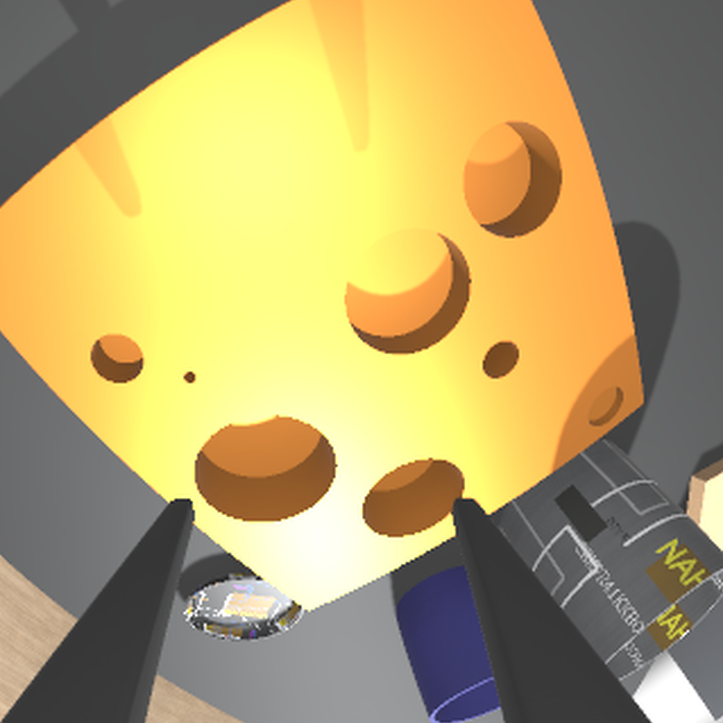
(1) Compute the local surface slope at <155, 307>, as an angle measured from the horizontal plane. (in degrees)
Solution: 0
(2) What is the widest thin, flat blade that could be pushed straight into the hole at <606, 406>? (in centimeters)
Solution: 2.2
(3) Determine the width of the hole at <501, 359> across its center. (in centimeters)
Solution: 1.6
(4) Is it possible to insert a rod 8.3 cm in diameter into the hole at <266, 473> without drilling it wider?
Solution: Nope
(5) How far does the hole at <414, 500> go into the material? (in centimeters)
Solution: 3.1
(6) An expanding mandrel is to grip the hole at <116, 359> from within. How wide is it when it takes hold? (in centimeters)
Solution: 1.7
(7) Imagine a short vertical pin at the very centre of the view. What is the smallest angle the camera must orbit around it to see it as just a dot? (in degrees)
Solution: 32
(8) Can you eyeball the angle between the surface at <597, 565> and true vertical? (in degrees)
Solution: 1
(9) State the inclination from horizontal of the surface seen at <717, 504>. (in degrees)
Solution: 21
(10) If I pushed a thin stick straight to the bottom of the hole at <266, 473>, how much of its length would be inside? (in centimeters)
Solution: 2.8
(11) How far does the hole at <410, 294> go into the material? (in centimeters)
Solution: 1.4
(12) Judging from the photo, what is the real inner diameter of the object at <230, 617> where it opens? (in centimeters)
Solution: 6.6
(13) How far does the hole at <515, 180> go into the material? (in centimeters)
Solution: 1.9
